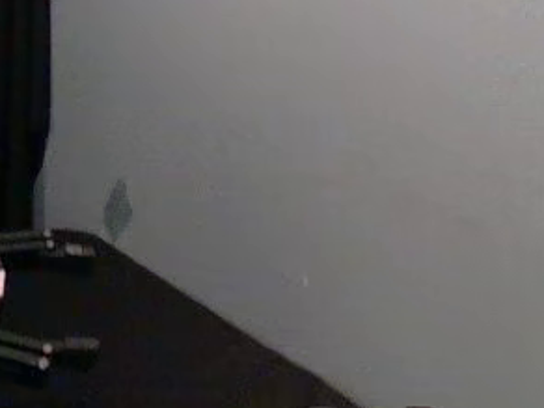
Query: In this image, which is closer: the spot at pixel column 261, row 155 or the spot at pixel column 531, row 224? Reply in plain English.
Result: Pretty sure it's the spot at pixel column 531, row 224.
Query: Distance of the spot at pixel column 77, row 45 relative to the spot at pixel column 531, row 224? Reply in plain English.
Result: approx 66.5 cm
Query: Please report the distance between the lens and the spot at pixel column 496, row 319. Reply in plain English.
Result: It's about 49.5 cm away.
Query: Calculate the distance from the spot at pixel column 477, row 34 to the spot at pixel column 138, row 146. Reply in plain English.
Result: Looks like 46.3 cm.
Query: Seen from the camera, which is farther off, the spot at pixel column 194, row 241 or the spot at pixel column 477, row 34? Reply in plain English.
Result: The spot at pixel column 194, row 241 is further.
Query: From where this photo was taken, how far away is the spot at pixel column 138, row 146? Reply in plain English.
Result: Roughly 84.6 cm from the viewpoint.
